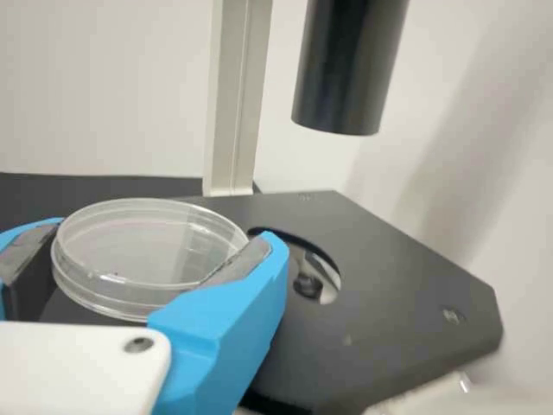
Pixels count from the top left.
Query: For this photo, is the spot at pixel (414,258) or the spot at pixel (251,48) closer to the camera?
Result: The spot at pixel (414,258)
Query: If you measured straight from the spot at pixel (423,29) to the spot at pixel (430,323) with a ruler, what would you get in cm?
Result: Approximately 26.1 centimeters
Query: The spot at pixel (374,306) is how far from the camera in cm?
Result: Approximately 18.4 centimeters
Query: I want the depth gap: how far behind the spot at pixel (452,288) is the spot at pixel (423,29) in cm?
Result: Approximately 12.0 centimeters
Query: Is the spot at pixel (430,323) more distant from the camera than 8 centimeters?
Result: Yep
Query: Can you estimate how far the spot at pixel (251,48) is from the spot at pixel (414,258) in cm?
Result: Approximately 19.5 centimeters
Query: Quick one: depth of the spot at pixel (196,103) in cm?
Result: Approximately 78.4 centimeters
Query: Measure the spot at pixel (196,103) to the spot at pixel (452,288), straight line. (in cm)
Result: Approximately 68.5 centimeters
